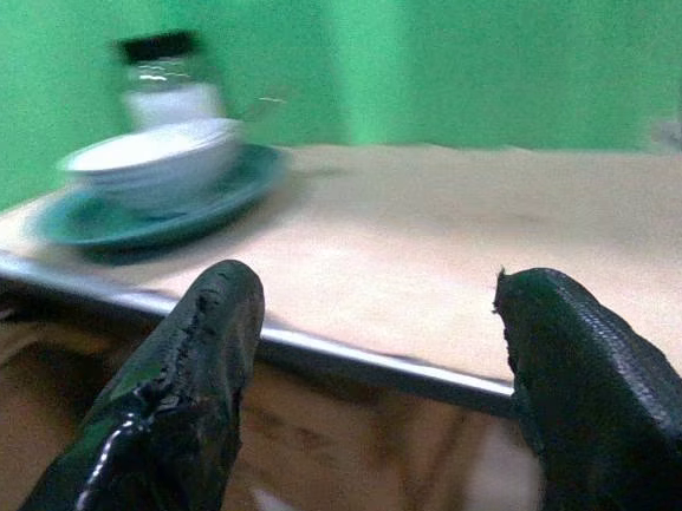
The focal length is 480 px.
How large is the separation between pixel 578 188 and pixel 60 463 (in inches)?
14.59

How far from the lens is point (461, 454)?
0.819 m

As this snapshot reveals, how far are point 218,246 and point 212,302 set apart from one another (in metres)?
0.278

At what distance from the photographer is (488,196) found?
1.183 ft

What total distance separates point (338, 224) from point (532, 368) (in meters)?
0.275

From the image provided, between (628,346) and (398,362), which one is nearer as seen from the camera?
(628,346)

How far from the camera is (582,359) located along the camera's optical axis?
69 mm

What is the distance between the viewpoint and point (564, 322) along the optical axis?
0.075m

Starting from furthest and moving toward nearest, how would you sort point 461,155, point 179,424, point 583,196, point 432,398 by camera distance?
point 461,155 > point 583,196 > point 432,398 > point 179,424

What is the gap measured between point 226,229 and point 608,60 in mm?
341

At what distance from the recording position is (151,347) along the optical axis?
6.8 cm

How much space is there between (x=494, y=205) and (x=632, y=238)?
0.095 m

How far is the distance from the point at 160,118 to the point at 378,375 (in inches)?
18.27

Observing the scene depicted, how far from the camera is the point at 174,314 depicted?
0.250 ft

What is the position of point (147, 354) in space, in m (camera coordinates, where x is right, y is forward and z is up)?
(-0.027, 0.066, -0.014)

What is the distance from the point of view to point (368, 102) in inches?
20.35

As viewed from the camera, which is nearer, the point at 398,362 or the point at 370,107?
the point at 398,362

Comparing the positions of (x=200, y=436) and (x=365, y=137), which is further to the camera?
(x=365, y=137)

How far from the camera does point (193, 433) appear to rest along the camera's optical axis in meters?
0.063

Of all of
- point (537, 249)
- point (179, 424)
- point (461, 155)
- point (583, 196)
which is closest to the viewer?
point (179, 424)

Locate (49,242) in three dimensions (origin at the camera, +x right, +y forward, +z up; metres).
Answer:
(-0.249, 0.409, 0.011)

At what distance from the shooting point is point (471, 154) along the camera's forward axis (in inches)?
17.94

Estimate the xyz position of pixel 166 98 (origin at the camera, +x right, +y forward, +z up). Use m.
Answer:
(-0.203, 0.552, 0.182)
